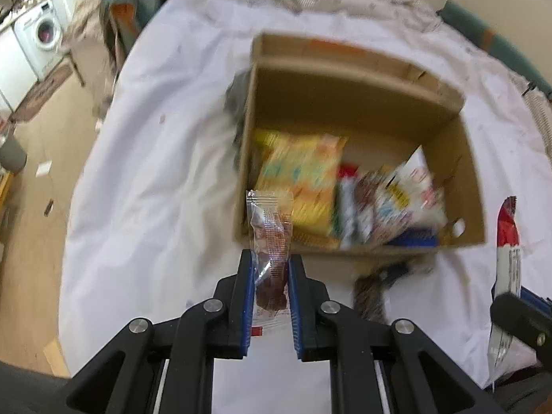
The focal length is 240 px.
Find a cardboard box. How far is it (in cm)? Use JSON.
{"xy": [390, 107], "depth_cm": 27.1}
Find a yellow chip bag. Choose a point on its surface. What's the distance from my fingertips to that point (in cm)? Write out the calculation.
Where the fingertips would meet: pixel (269, 261), depth ≈ 13.1 cm
Yellow chip bag: pixel (300, 164), depth ≈ 20.6 cm
Ahead = object depth - fingertip depth = 20.6 - 13.1 = 7.5 cm
Right of the fingertips ≈ 2.6 cm
Down from the fingertips ≈ -6.3 cm
Distance = √(ahead² + right² + down²) = √(7.5² + 2.6² + (-6.3)²) = 10.1 cm
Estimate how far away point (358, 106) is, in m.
0.28
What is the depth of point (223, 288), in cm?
9.0
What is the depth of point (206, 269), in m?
0.25
